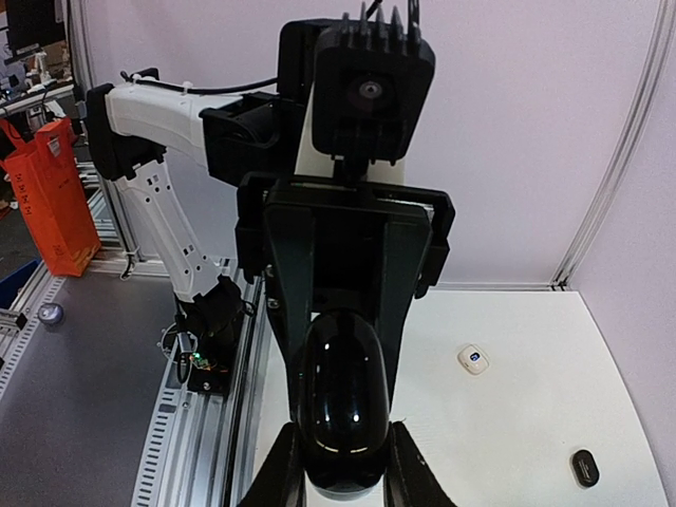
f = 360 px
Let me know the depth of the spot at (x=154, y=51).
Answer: 47 cm
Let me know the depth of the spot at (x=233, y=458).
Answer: 44 cm
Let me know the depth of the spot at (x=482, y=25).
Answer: 45 cm
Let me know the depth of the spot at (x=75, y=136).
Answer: 60 cm
